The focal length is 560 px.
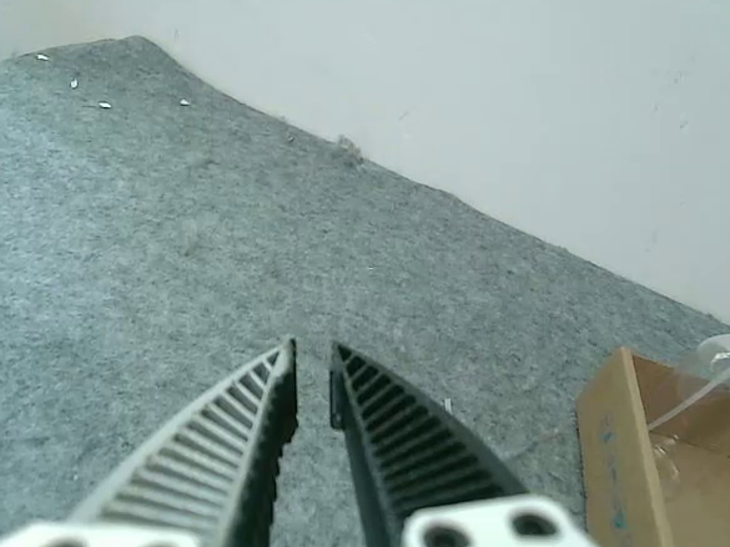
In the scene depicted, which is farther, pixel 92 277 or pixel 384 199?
pixel 384 199

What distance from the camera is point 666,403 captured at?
30.8 centimetres

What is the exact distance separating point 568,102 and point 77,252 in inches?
14.10

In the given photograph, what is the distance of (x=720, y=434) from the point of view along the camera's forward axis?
0.33 meters

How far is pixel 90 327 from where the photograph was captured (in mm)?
295

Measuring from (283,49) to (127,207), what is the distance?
0.21m

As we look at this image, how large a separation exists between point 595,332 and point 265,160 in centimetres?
29.3

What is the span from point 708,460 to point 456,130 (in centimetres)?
29.7

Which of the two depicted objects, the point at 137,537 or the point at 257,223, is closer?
the point at 137,537

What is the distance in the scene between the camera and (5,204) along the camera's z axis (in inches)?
13.80

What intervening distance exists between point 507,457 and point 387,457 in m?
0.23

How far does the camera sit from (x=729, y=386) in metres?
0.26

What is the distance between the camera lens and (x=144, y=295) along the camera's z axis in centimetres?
32.2

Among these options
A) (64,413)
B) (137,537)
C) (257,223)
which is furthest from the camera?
(257,223)

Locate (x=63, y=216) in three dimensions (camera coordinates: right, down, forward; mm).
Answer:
(-192, -36, 356)

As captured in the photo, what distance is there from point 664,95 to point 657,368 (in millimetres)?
208

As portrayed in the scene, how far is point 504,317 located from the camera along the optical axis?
0.39 m

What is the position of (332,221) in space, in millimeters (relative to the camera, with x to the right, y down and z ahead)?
(-25, -40, 428)

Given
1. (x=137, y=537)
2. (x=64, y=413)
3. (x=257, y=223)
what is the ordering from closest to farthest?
(x=137, y=537), (x=64, y=413), (x=257, y=223)

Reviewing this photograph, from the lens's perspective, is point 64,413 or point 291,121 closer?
point 64,413

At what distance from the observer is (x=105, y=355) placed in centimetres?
28.4

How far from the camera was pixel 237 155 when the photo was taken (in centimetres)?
46.5

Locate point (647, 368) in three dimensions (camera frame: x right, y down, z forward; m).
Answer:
(0.153, 0.051, 0.310)
